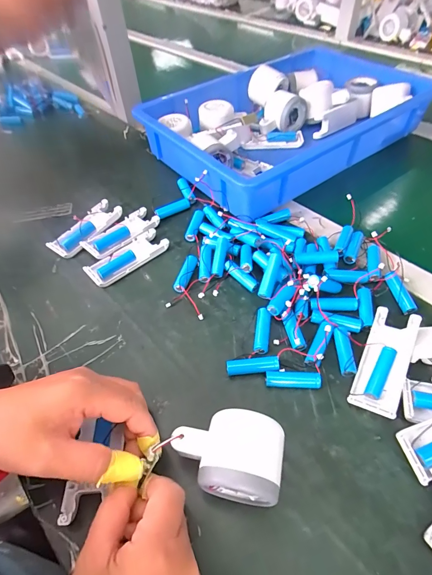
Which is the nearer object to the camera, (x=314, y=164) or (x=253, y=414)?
(x=253, y=414)

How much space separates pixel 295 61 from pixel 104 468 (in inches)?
29.04

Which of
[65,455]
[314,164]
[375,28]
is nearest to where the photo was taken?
[65,455]

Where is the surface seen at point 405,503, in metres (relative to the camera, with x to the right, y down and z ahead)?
(0.145, 0.167, 0.242)

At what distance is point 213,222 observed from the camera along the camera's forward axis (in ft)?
1.443

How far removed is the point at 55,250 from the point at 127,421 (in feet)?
0.940

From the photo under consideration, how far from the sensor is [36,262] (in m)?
0.430

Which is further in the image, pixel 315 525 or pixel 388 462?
pixel 388 462

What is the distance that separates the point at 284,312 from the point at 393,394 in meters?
0.124

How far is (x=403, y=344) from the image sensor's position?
12.14 inches

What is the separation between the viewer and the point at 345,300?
354 millimetres

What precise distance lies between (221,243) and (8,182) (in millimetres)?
491

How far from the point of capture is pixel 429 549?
0.221 metres

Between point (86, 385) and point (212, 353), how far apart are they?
13.7cm

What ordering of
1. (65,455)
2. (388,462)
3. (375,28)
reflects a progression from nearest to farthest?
(65,455), (388,462), (375,28)

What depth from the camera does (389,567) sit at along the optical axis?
21.9cm

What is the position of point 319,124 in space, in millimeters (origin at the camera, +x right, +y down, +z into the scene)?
(178, -279, 571)

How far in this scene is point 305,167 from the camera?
42.5 centimetres

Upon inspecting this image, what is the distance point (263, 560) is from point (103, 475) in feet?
0.433

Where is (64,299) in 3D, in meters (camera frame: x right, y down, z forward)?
(-0.179, 0.015, 0.392)

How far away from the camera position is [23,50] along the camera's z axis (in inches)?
36.61

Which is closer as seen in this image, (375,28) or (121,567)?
(121,567)

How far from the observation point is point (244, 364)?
313 mm
